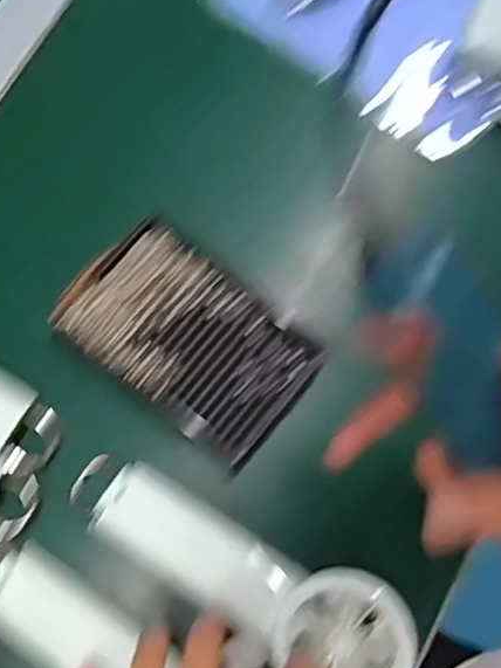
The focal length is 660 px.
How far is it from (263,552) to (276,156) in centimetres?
72.8

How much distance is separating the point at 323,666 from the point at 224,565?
0.07 meters

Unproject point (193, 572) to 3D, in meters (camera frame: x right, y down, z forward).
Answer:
(-0.030, 0.125, 0.328)

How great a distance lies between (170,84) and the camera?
3.155 feet

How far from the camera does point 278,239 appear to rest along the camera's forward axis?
1027mm

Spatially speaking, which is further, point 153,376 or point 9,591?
point 153,376

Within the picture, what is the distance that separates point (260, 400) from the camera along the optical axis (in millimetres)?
391

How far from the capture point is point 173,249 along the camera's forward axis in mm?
411

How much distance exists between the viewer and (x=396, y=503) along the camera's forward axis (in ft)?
1.17

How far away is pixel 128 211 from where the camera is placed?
104.8 centimetres

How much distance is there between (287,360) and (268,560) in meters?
0.12

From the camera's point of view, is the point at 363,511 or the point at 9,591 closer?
the point at 9,591

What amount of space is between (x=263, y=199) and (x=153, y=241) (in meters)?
0.62

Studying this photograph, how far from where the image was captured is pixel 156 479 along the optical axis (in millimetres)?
357

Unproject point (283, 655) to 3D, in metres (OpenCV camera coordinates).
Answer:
(0.016, 0.152, 0.294)

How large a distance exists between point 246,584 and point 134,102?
2.644 ft

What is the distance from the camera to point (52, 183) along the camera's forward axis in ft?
3.33

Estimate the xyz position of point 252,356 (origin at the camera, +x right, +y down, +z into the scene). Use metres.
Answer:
(-0.001, 0.016, 0.399)

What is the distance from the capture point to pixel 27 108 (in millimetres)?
964

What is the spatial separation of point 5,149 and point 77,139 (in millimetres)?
105
